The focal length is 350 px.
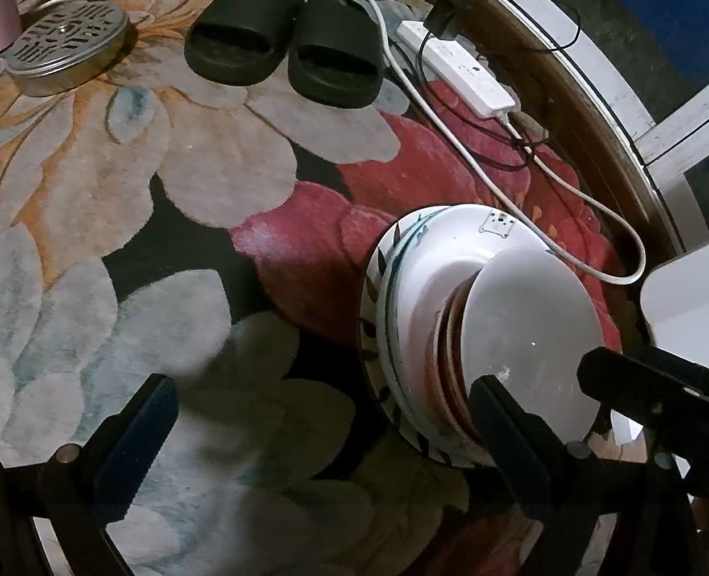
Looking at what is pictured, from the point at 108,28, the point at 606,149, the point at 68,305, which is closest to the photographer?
the point at 68,305

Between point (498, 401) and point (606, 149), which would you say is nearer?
point (498, 401)

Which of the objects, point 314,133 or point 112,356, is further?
point 314,133

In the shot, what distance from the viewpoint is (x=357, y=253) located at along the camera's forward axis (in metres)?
0.259

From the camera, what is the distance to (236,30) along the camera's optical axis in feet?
0.831

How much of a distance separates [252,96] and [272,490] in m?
0.312

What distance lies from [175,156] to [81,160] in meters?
0.080

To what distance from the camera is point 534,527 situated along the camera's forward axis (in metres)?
0.239

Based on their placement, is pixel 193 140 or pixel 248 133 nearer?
pixel 193 140

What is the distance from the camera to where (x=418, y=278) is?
21.9 centimetres

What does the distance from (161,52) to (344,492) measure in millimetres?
413

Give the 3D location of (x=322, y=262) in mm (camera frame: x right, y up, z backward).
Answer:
(-22, 18, -245)

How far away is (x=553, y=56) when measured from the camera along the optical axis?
42.0 cm

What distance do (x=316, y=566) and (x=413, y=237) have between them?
0.220 meters

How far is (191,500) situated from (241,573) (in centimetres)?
6.0

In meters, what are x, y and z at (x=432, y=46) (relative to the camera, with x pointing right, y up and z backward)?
(0.110, 0.314, -0.374)

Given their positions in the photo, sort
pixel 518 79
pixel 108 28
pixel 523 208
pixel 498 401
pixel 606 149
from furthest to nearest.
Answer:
pixel 518 79
pixel 606 149
pixel 523 208
pixel 108 28
pixel 498 401

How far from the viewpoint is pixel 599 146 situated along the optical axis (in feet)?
1.376

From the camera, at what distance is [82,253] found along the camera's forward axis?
18.0 cm

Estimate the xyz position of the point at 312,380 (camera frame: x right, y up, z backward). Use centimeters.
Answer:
(-2.6, -5.9, -21.7)

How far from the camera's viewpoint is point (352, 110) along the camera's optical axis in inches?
12.13

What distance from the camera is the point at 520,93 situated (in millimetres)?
490

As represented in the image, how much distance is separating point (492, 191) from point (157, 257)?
1.055 ft
